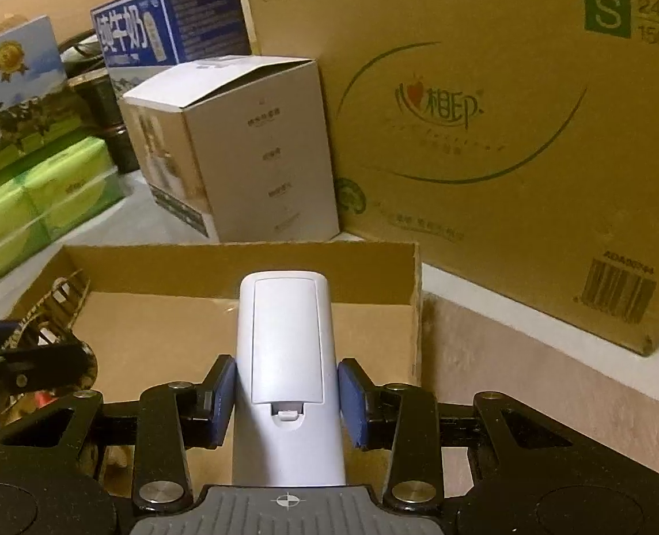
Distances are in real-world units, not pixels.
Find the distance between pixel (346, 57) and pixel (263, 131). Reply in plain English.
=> The direct distance between pixel (346, 57) and pixel (263, 131) works out to 90 millimeters.
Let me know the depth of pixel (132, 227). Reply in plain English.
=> Pixel (132, 227) appears at a camera distance of 504 millimeters.
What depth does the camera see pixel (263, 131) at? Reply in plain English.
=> Along the camera's viewing axis, pixel (263, 131) is 324 millimeters out.
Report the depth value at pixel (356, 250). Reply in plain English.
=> The range from the camera to pixel (356, 250) is 319 millimeters.
